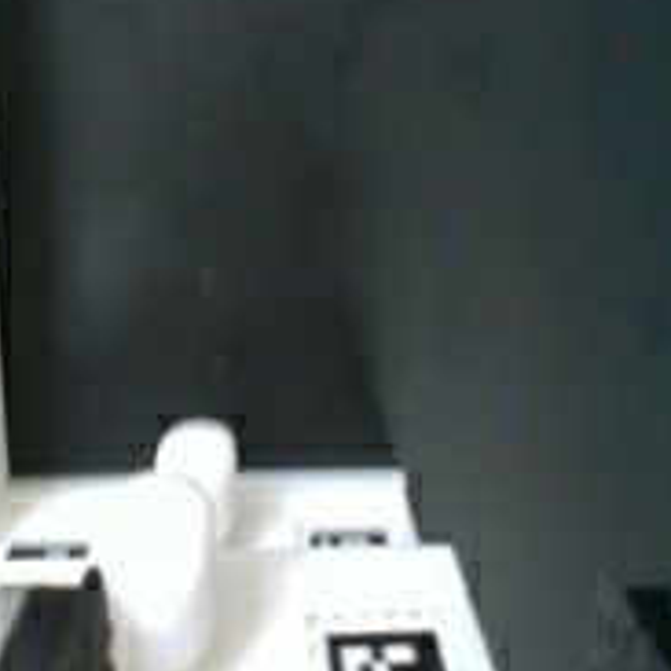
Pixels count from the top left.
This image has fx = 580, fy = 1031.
please estimate depth for the spot at pixel column 254, row 148
Answer in m. Round it.
0.15 m

So how far away from us is the spot at pixel column 342, row 78 in this picture (m)? Round it.
0.15 m

What's the depth of the spot at pixel column 291, row 126 in this frame (m)? Round it.
0.15 m

Where along the depth axis is the spot at pixel column 467, row 394, counting from the camera (m)? Round it.
0.17 m

Measure the spot at pixel column 295, row 243 to the spot at pixel column 254, row 148, straight line. Answer in m. Round it.
0.02 m

Looking at this photo, what's the depth of the spot at pixel column 295, row 243 (m)? Round it.
0.16 m

I need to know if the spot at pixel column 639, row 276 is closer than 0.3 m to the camera.
yes

From where this photo was taken, how far away is the spot at pixel column 507, row 155 (m)? Round it.
0.16 m

